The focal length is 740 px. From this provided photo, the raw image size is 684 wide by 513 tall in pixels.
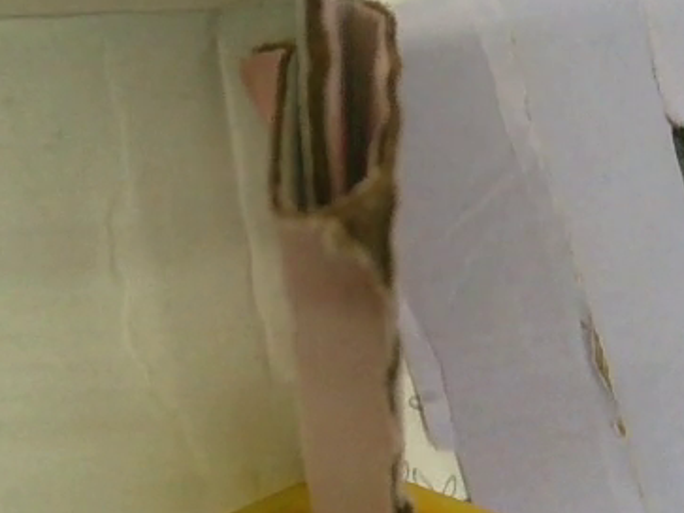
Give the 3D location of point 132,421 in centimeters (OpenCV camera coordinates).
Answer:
(-3.9, 3.1, 13.8)

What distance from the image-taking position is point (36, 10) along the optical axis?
129mm

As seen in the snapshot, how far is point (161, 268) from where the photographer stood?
13.5cm

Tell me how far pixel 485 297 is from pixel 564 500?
4.6 centimetres

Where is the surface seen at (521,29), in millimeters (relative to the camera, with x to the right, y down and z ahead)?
(32, -41, 132)

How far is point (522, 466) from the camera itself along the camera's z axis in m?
0.15

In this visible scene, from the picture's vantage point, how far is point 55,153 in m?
0.13

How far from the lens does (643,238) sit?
0.462 feet

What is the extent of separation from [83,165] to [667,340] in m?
0.12

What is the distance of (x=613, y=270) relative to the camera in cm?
14.1

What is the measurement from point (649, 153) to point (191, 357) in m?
0.10

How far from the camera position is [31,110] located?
0.13 metres

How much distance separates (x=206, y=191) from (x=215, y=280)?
16 mm

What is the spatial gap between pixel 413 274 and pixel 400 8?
0.05m

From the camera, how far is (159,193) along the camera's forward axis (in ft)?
0.44

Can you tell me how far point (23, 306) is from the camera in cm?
13.5

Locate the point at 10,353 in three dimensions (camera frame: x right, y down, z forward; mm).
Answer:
(-61, 18, 135)

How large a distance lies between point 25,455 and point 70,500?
0.039 ft
